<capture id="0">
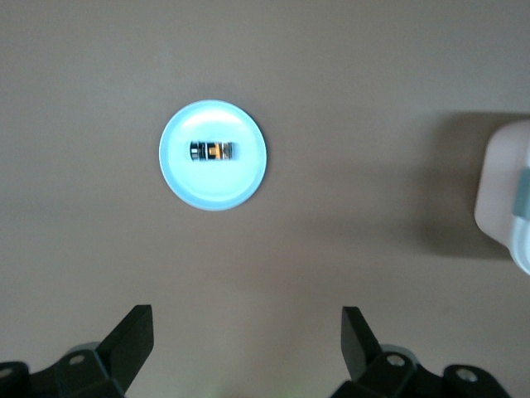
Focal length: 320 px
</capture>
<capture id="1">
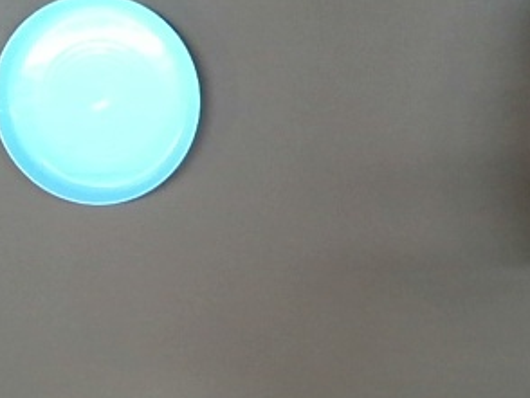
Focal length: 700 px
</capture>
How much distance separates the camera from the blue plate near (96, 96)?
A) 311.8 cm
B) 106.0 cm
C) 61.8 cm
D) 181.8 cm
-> C
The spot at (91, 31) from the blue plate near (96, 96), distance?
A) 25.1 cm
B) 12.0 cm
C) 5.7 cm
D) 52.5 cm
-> C
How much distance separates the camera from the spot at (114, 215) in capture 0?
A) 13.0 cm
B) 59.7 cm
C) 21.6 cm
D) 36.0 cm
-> B
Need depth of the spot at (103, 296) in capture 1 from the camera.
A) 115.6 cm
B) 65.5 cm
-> B
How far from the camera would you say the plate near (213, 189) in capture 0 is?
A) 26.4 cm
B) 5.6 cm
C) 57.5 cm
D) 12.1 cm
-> C
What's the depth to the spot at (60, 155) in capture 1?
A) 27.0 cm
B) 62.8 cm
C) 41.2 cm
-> B
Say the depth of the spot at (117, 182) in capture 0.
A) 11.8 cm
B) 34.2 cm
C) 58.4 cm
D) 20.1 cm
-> C
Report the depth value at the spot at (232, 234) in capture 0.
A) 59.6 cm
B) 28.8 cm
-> A
